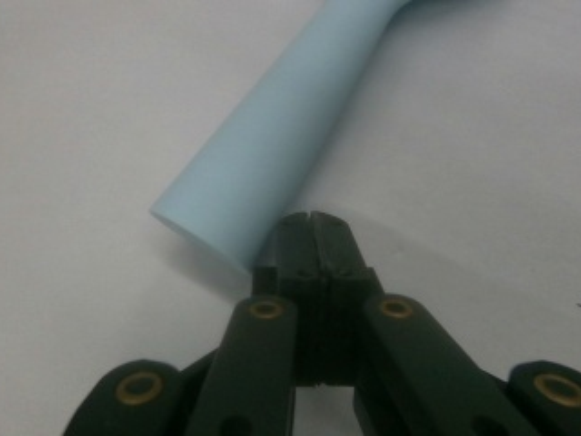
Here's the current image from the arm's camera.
| z offset point column 391, row 60 from point column 416, row 302 | 61 mm |
| point column 164, row 153 camera distance | 130 mm |
| camera depth of point column 549, row 68 | 129 mm |
| camera-to-point column 467, row 157 distance | 121 mm |
| point column 175, row 329 distance from lens | 113 mm |
| viewer distance to point column 394, row 191 | 120 mm |
| spatial distance point column 416, row 302 to point column 467, row 157 | 66 mm |
